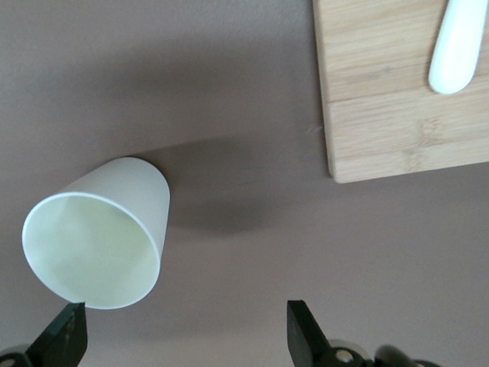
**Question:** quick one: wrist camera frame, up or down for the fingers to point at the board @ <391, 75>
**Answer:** up

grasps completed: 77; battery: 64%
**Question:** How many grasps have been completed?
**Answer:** 77 grasps have been completed.

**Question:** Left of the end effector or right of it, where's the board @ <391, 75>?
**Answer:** right

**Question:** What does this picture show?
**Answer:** A white cup lies on a grayish-brown surface near a wooden board with a rounded white handle-like object on it, and black gripper fingers show at the bottom edge.

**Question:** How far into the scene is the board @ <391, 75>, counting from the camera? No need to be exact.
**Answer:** roughly 0.20 metres

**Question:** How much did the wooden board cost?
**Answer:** I can't tell from the photo.

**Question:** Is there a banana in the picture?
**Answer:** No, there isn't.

